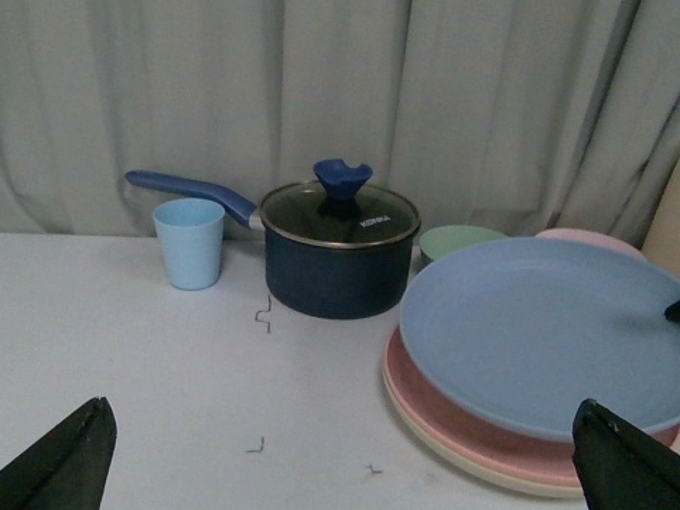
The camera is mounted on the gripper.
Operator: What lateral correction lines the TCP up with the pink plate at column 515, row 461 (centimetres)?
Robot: Measured left/right from the fingertips, the pink plate at column 515, row 461 sits 15 cm to the right.
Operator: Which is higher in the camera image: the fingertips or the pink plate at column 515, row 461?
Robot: In the camera image, the fingertips appear higher than the pink plate at column 515, row 461.
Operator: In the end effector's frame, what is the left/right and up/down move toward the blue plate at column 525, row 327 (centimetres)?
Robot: The alignment correction needed for the blue plate at column 525, row 327 in the end effector's frame is 19 cm to the right and 19 cm down.
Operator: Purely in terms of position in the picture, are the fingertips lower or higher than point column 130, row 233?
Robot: In the picture, the fingertips appear lower than point column 130, row 233.
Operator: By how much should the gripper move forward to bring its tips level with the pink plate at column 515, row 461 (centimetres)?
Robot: For the fingertips to be even with the pink plate at column 515, row 461, the arm must advance 20 cm.
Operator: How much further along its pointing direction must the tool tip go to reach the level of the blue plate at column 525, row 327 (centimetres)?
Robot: Only counting the approach direction, the blue plate at column 525, row 327 is forward of the fingertip plane by 31 cm.
